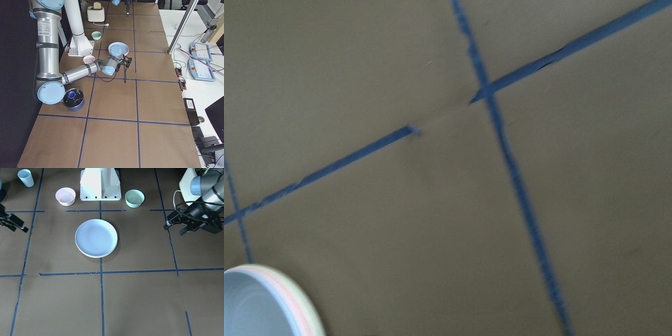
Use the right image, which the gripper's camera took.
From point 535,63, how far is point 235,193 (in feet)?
1.431

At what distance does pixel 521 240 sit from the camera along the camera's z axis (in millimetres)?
291

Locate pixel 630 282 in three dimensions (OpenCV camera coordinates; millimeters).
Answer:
(143, 91, 255)

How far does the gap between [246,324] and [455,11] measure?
0.469 m

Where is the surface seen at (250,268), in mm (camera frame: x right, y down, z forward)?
(-240, 124, 391)

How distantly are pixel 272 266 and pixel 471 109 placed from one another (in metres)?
0.337

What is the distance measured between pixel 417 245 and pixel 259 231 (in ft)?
0.804

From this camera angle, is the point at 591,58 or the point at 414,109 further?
the point at 414,109

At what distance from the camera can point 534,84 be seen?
11.03 inches

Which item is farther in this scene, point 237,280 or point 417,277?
point 237,280

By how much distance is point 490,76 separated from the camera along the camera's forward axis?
29.7 centimetres

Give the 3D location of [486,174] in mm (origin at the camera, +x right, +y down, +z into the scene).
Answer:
(35, 7, 302)

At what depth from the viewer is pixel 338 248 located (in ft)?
1.239

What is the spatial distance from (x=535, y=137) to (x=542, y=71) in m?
0.058

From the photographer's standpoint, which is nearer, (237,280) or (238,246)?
(237,280)

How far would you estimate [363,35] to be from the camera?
1.163 feet

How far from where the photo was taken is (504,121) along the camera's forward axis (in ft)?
0.963

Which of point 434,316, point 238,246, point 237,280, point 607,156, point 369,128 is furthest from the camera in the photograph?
point 238,246

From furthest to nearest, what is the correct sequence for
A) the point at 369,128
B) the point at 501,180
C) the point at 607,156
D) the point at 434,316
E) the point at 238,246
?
the point at 238,246
the point at 369,128
the point at 434,316
the point at 501,180
the point at 607,156

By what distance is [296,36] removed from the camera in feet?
1.302

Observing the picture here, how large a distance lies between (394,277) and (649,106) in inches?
11.24

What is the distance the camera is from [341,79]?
0.370m

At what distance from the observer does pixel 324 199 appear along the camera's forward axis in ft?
1.263
